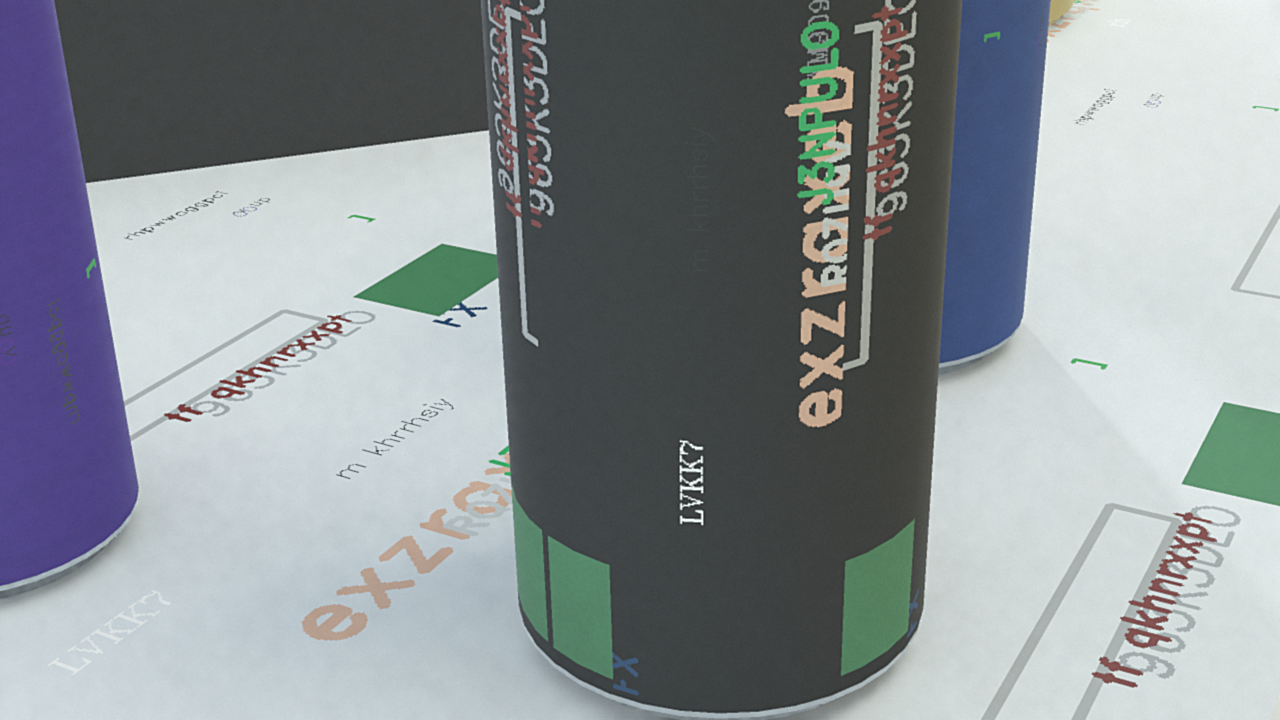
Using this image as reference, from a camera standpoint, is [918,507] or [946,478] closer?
[918,507]

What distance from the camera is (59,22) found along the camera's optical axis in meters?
0.454

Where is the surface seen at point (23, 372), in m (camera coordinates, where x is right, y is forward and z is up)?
(-0.099, 0.274, -0.002)

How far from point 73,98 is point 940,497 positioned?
0.274 m

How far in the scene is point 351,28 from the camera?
0.481 metres

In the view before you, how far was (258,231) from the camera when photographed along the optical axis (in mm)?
439

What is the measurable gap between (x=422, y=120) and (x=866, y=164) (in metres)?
0.299

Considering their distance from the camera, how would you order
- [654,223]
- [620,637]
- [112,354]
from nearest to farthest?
[654,223] → [620,637] → [112,354]

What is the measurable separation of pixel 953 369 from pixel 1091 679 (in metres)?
0.105

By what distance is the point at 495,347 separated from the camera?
375mm

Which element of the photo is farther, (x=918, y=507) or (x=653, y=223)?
(x=918, y=507)

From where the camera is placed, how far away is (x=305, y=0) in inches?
18.65

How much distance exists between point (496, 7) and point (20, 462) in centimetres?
11.7

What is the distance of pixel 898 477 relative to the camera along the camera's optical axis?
0.808ft

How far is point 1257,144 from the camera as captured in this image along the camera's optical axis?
0.483 metres

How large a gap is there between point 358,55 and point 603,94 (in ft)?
0.941

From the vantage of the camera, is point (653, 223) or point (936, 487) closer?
point (653, 223)

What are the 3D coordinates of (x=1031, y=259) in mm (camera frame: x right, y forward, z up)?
(94, 413, 24)

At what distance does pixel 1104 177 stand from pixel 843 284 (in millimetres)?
260

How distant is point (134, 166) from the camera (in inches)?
18.77

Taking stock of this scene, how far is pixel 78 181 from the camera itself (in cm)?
28.1

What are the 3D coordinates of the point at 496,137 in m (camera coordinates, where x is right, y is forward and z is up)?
(-0.020, 0.235, 0.031)

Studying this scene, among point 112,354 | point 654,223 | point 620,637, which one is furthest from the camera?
point 112,354
